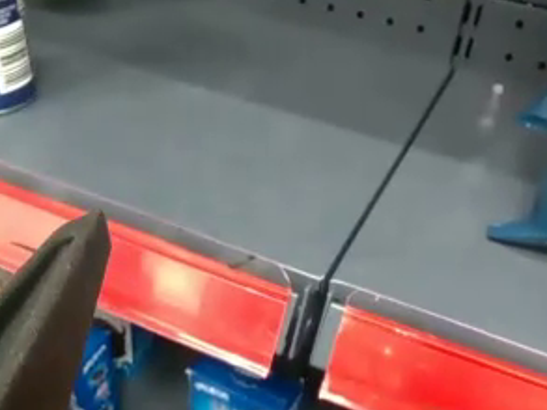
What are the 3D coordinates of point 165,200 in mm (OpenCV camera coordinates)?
(-50, -2, 291)

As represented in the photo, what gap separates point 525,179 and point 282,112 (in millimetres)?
148

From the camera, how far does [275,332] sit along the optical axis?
0.26 meters

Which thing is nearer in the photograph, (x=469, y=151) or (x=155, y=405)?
(x=469, y=151)

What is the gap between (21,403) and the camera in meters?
0.08

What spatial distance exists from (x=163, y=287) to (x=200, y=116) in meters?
0.13

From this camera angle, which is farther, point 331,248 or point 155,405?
point 155,405

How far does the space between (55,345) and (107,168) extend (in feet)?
0.73

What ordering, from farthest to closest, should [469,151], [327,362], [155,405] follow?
[155,405] → [469,151] → [327,362]

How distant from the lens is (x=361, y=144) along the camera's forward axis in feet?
1.16

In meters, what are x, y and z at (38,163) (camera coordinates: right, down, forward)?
(-0.115, -0.020, 0.307)

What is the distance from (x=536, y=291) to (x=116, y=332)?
49.0 cm

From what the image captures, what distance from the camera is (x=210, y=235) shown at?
0.27 metres

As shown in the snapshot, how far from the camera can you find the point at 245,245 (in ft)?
0.88

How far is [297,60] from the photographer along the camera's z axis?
1.466 feet

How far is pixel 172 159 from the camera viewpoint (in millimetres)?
323

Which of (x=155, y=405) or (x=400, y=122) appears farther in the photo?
(x=155, y=405)

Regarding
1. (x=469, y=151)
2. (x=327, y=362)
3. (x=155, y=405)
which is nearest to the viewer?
(x=327, y=362)

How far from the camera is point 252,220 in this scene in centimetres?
28.4

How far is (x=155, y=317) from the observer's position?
0.28 m

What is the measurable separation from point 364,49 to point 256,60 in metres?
0.09

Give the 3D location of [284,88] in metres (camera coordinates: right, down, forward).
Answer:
(0.008, -0.076, 0.407)

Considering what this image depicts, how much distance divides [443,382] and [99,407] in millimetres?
473
